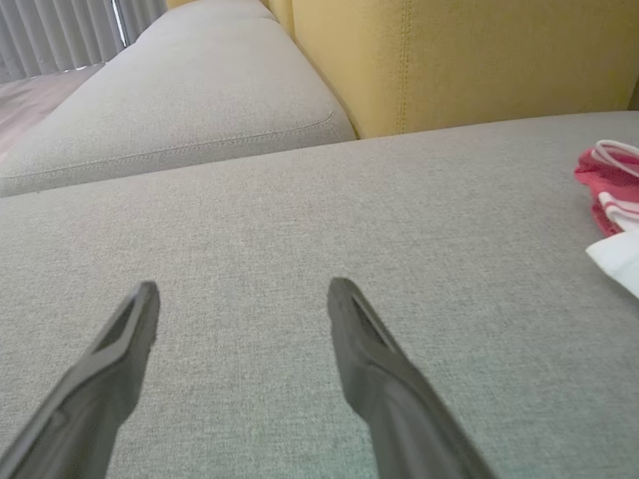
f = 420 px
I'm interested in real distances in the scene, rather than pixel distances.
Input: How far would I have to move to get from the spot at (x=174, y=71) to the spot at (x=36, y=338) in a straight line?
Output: 699 mm
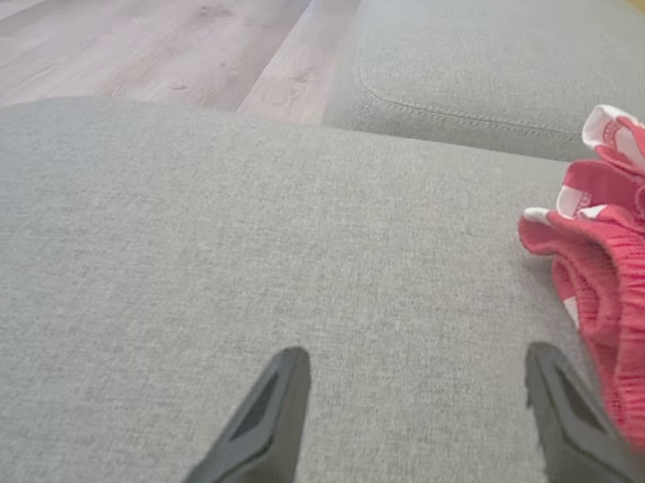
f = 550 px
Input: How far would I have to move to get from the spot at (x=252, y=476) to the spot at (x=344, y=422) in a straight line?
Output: 109 mm
